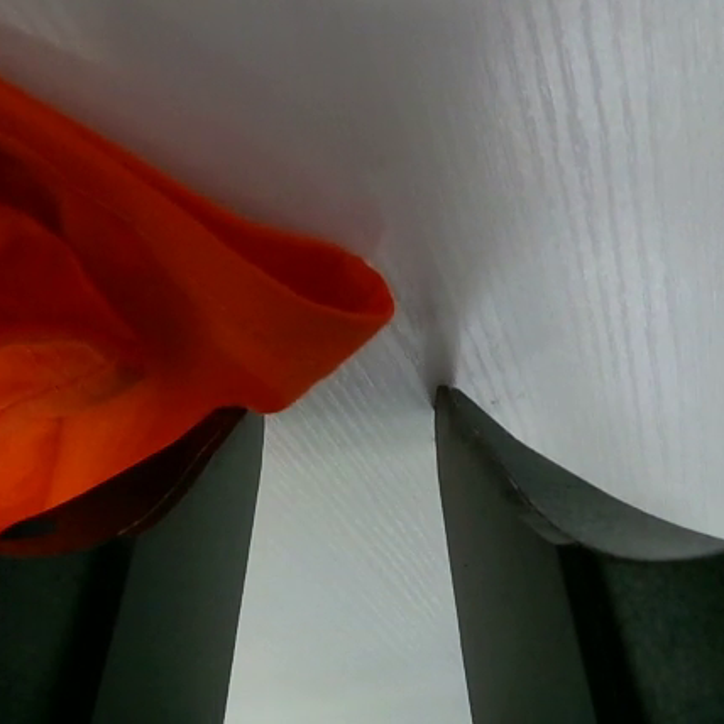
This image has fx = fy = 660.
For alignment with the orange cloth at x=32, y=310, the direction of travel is left.
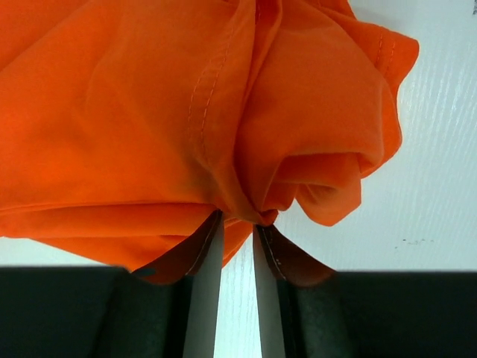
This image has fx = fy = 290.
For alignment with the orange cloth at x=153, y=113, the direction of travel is left.
